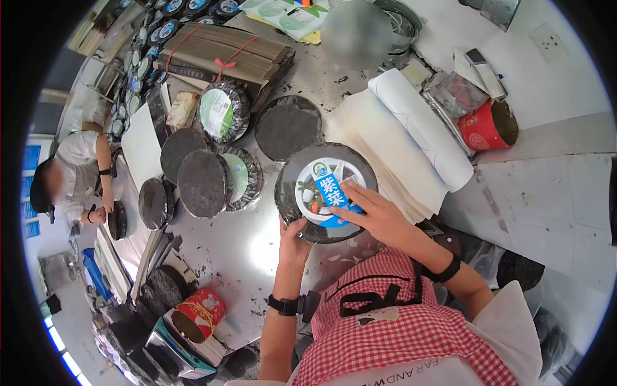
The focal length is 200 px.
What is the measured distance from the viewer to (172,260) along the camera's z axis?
65.4 cm

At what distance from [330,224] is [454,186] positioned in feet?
1.512

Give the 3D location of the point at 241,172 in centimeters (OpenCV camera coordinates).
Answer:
(-24.2, -8.4, 54.9)

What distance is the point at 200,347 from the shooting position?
574mm

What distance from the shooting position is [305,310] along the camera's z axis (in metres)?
0.364

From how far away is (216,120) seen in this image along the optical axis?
50.3cm

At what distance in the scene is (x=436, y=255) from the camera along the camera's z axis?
0.316 m

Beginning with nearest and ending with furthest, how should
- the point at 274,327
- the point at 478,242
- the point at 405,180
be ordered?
the point at 274,327 < the point at 405,180 < the point at 478,242

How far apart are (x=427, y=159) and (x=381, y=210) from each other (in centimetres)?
34.4

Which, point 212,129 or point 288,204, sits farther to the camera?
point 212,129

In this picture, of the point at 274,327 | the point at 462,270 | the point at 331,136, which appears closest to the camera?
the point at 462,270

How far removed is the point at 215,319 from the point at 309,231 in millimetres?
568

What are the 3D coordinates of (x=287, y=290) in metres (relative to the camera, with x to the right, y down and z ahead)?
(-0.070, 0.172, 0.354)

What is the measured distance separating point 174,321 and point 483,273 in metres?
1.297

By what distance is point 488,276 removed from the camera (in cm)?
58.5

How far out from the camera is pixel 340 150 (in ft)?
1.300

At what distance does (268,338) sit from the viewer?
0.315 meters

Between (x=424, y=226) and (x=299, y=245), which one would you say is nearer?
(x=299, y=245)

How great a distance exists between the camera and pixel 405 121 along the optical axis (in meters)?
0.527

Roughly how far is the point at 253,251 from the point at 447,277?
22.45 inches

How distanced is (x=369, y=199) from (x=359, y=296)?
0.184 m

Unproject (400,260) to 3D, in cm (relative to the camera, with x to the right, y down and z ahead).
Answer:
(20.5, 15.8, 48.1)

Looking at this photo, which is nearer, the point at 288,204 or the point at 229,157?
the point at 288,204
